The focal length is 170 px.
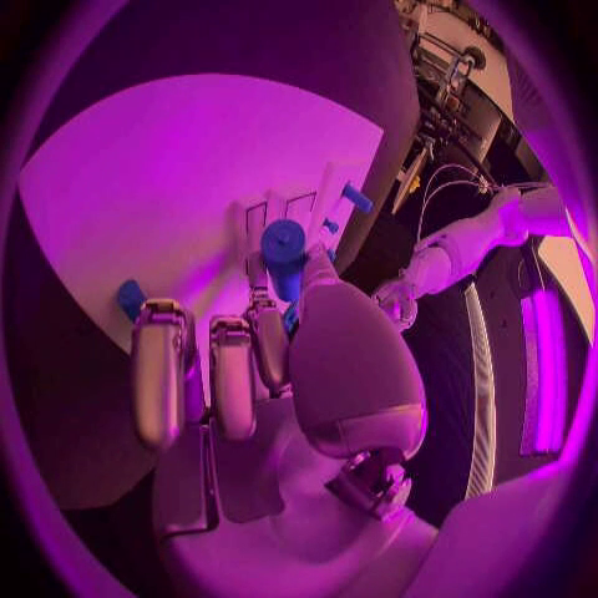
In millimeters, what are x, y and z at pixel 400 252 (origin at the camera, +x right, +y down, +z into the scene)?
(1225, -426, 1681)

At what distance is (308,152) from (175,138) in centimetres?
11.2

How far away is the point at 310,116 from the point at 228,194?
0.281 ft

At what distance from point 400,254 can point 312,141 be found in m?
1.98

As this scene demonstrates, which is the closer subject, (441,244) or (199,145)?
(199,145)

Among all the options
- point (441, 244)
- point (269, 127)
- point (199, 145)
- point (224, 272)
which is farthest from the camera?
point (441, 244)

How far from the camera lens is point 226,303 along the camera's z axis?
0.17 metres

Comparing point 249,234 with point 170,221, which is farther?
point 249,234

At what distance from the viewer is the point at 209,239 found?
108 millimetres

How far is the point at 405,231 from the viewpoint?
1733 millimetres

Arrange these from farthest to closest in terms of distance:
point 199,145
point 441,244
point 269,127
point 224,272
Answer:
point 441,244, point 224,272, point 269,127, point 199,145

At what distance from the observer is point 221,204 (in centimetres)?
10.0

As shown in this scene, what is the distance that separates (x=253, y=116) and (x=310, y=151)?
69 millimetres

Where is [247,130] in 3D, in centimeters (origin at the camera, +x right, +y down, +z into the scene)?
(-2.9, -8.2, 8.0)

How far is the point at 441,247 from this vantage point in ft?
0.98

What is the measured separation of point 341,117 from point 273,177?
0.10 metres

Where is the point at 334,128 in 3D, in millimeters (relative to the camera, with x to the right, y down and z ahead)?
(40, -136, 133)

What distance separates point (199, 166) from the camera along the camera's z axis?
7.3 cm

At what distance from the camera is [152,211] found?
65 millimetres

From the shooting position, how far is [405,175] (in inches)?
44.08

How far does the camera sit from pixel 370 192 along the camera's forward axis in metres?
0.36

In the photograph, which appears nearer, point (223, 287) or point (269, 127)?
point (269, 127)

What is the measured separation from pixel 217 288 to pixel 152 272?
0.06 meters
